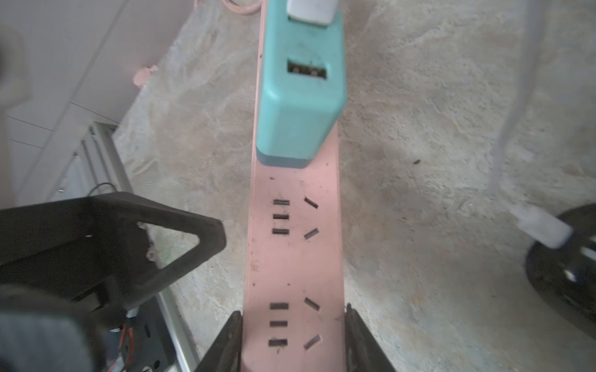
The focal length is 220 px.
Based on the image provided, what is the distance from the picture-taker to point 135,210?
11.9 centimetres

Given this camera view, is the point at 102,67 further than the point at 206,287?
Yes

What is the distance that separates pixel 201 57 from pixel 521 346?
0.402 m

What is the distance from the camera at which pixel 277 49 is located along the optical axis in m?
0.069

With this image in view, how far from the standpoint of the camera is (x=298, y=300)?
8.5 centimetres

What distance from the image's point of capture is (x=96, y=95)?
38.0 cm

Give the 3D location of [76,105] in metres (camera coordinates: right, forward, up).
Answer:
(-0.385, 0.372, 0.130)

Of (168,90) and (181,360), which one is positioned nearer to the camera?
(181,360)

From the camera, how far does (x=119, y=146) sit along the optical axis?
0.354m

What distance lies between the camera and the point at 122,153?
34.5 centimetres

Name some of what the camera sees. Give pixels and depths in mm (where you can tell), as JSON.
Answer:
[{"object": "dark blue electric shaver", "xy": [571, 275]}, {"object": "white cable", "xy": [514, 108]}, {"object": "pink power strip", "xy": [293, 258], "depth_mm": 89}, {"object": "teal adapter", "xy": [299, 91], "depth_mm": 67}]

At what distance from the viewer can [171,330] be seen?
0.754ft

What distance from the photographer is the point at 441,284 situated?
147 mm

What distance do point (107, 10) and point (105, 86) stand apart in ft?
0.359

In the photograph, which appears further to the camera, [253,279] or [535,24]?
[535,24]

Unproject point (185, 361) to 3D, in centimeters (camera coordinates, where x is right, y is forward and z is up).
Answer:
(-11.7, 21.5, -17.1)

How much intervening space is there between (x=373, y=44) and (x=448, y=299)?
0.647ft

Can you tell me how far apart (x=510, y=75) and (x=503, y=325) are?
0.151 meters
